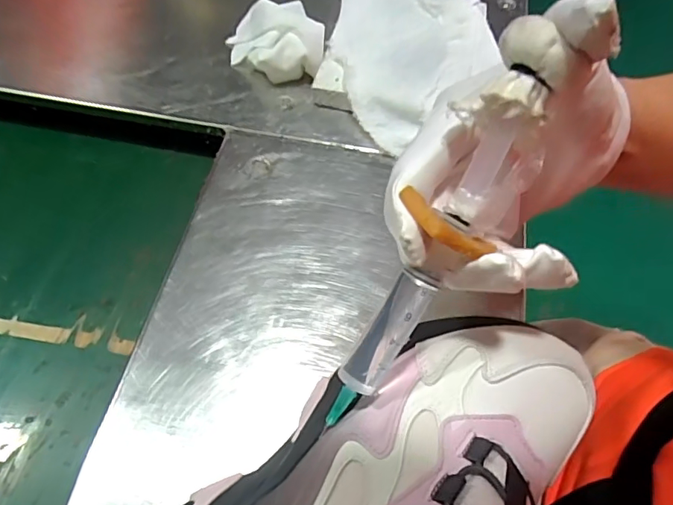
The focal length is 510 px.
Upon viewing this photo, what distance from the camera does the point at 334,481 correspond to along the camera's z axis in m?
0.188

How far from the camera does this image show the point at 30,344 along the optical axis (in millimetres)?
342

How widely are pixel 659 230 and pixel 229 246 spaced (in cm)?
45.0

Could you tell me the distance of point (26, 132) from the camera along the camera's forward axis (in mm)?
452

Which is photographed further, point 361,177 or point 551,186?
point 361,177

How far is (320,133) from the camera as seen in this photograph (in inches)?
16.22

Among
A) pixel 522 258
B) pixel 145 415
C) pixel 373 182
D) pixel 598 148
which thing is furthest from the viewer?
pixel 373 182

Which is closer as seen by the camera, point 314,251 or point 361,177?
point 314,251

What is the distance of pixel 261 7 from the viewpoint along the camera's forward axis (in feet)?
1.499

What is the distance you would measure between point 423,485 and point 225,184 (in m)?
0.268

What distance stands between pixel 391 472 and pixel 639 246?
480mm

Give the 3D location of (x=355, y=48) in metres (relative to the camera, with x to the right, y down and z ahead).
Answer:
(0.016, -0.171, 0.438)

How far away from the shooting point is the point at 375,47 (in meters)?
0.443

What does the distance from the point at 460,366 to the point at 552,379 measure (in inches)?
1.73

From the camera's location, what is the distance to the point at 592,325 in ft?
1.864

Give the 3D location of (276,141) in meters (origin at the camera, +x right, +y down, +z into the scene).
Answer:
(-0.047, -0.087, 0.406)

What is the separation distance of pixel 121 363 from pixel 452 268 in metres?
0.245

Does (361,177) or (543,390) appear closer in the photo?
(543,390)

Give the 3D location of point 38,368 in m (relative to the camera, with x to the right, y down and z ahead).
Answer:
(-0.194, 0.076, 0.332)

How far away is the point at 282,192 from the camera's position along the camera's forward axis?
1.235 ft

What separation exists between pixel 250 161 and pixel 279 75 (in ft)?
0.310

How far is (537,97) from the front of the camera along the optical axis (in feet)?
0.596

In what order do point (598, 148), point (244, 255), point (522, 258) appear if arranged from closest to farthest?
1. point (522, 258)
2. point (598, 148)
3. point (244, 255)
